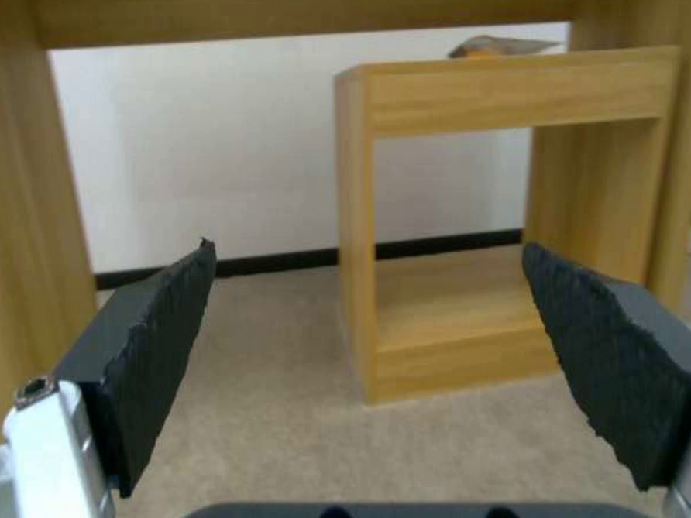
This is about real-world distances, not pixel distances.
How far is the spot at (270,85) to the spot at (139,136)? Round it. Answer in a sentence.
Between the spot at (270,85) and the spot at (139,136), the distance is 45 cm.

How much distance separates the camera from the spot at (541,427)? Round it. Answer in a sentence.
From where the picture was taken, the spot at (541,427) is about 70 cm away.

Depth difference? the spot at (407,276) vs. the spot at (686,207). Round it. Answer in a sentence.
The range offset of the spot at (407,276) beyond the spot at (686,207) is 28 cm.

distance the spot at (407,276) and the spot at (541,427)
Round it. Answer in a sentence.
The actual distance between the spot at (407,276) and the spot at (541,427) is close to 43 cm.

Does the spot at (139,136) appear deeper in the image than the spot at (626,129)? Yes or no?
Yes

